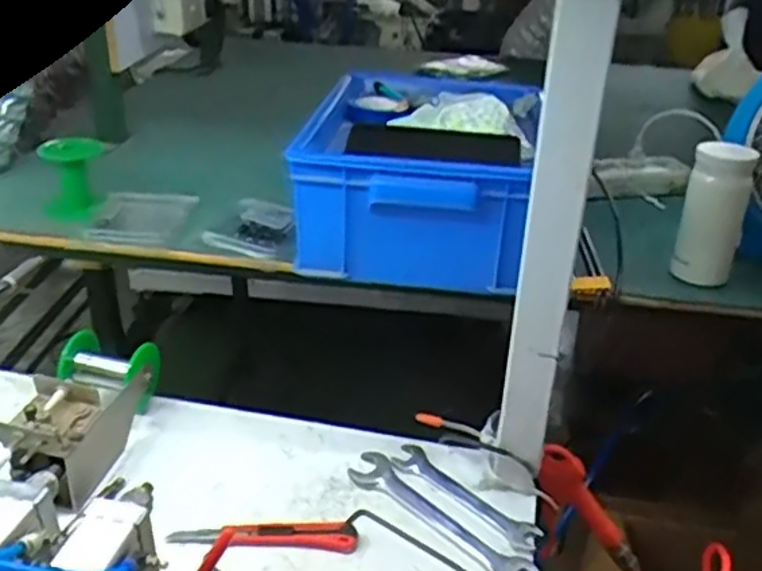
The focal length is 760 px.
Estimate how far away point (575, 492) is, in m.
0.752
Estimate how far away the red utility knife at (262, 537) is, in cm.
63.9
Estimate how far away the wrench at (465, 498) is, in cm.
68.9
